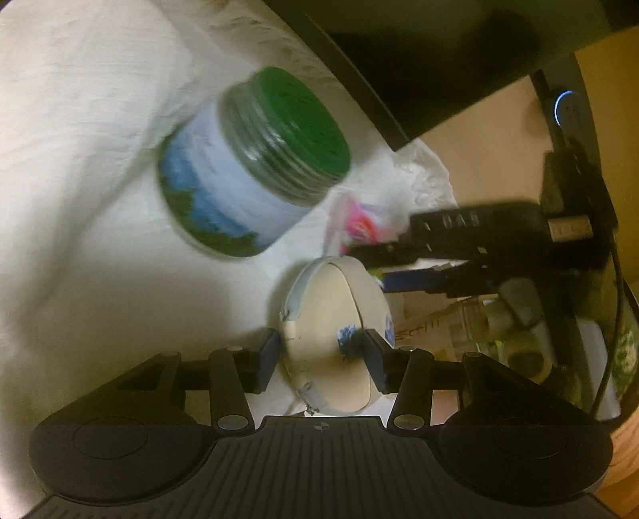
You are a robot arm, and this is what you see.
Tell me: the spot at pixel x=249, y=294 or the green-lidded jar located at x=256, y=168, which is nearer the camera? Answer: The green-lidded jar located at x=256, y=168, it seems.
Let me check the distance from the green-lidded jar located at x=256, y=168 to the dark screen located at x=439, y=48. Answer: Estimated: 18.6 cm.
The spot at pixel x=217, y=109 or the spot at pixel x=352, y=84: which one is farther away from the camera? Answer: The spot at pixel x=352, y=84 is the farther one.
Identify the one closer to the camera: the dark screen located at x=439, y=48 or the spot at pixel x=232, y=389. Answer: Closer: the spot at pixel x=232, y=389
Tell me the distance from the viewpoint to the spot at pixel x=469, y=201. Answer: 41.4 cm from the camera.
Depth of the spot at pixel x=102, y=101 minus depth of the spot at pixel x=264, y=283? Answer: Approximately -10.6 cm.
